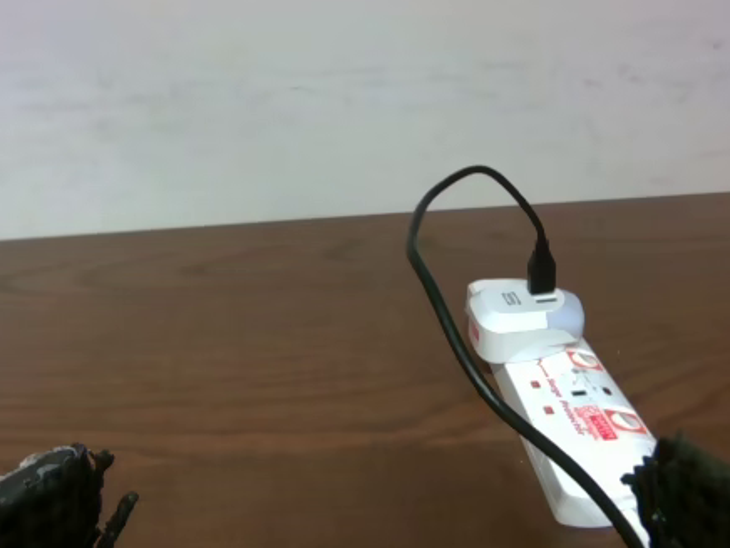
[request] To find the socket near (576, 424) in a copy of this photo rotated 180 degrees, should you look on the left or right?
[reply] Left.
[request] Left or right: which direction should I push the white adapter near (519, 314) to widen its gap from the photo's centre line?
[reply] Right.
